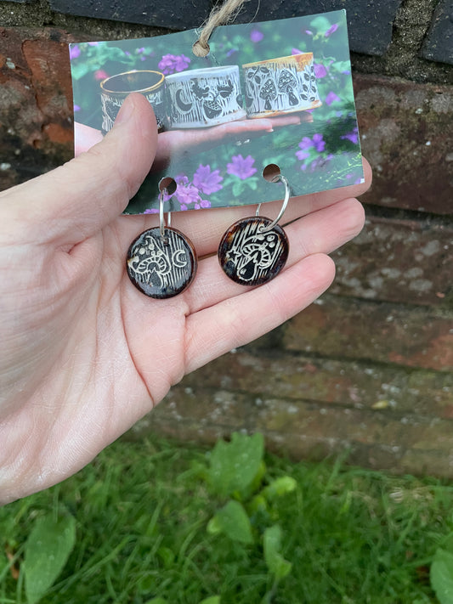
(1) Range to the silver hoop earring @ 161,258? Roughly is fine. Say it as you would aloud.
Solution: Twenty-one centimetres.
(2) Depth reading at pixel 136,486? Roughly is fine. Say it as you would aloud.
Solution: Twenty-seven centimetres.
(3) Where along the depth axis is pixel 260,238, counting from the camera? Roughly is fine. Say it as you would aloud.
Solution: Twenty-one centimetres.
